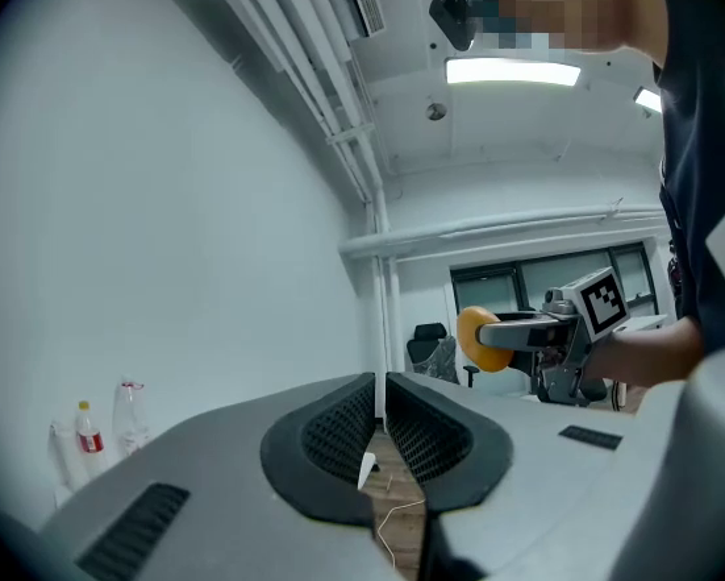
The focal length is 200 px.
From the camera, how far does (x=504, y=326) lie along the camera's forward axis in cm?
18.6

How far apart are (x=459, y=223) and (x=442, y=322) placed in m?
1.135

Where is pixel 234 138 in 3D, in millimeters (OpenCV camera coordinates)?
(-768, -862, 872)

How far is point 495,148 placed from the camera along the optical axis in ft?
6.934

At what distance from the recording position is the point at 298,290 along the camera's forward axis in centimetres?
144.0

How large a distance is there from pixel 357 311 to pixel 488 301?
173.5cm

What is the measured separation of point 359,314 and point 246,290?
1615 mm

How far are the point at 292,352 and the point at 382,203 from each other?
1.766 meters

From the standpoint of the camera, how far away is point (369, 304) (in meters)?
2.474

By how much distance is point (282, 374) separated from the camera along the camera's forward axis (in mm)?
1182

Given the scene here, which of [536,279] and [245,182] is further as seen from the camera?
[536,279]

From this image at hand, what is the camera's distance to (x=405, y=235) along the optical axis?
1941mm

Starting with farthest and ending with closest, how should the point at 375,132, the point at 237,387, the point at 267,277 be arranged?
the point at 375,132 > the point at 267,277 > the point at 237,387

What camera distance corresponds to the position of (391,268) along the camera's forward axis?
7.498 ft

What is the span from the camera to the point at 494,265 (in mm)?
2282

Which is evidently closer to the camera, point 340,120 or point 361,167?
point 340,120

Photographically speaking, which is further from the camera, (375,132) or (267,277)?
(375,132)

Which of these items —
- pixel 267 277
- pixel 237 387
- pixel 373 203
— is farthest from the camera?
pixel 373 203

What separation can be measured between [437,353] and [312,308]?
1.393m

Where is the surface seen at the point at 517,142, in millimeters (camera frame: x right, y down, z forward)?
(2246, -2142, 1936)

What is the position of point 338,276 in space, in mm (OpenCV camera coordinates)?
(-255, -154, 2117)

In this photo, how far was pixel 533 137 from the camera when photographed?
177.1 cm

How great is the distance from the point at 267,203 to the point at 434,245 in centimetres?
168.1
